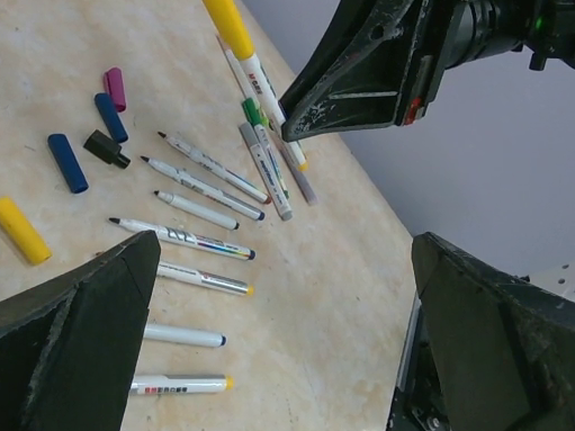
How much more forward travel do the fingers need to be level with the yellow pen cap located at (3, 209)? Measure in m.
It's 0.061 m.

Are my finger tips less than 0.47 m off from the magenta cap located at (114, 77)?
yes

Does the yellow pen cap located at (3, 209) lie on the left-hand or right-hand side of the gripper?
Should be left.

